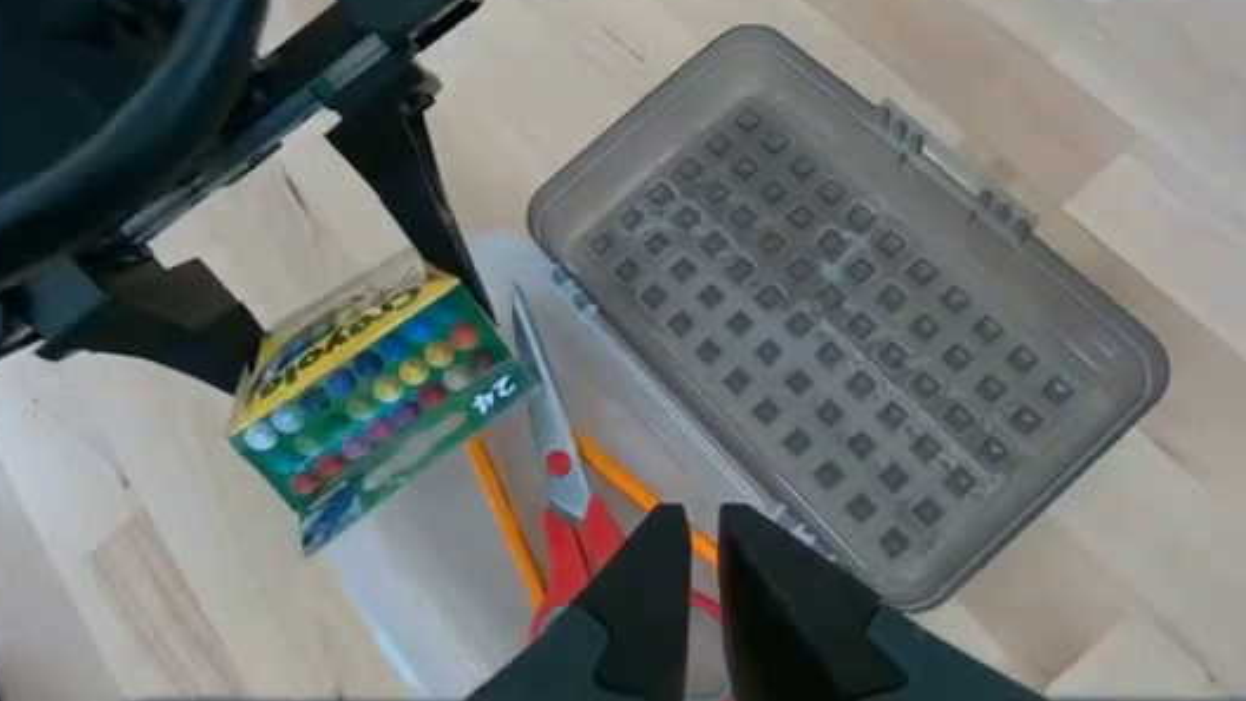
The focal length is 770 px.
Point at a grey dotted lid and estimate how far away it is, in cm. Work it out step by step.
Location: (914, 371)
Edge pixels: (645, 99), (1047, 502)
Size in the image = √((1047 - 645)² + (502 - 99)²) = 569 px
Real size ≈ 23.6 cm
Depth = focal length · real size / size in the image = 770 · 23.6 / 569 = 31.9 cm
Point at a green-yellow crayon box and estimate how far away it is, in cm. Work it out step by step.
Location: (385, 374)
Edge pixels: (257, 466), (478, 304)
Size in the image = √((478 - 257)² + (466 - 304)²) = 274 px
Real size ≈ 7.0 cm
Depth = focal length · real size / size in the image = 770 · 7.0 / 274 = 19.7 cm
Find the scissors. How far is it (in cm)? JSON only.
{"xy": [584, 534], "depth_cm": 30.9}
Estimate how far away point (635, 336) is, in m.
0.330
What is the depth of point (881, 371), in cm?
30.9
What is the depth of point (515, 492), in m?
0.321
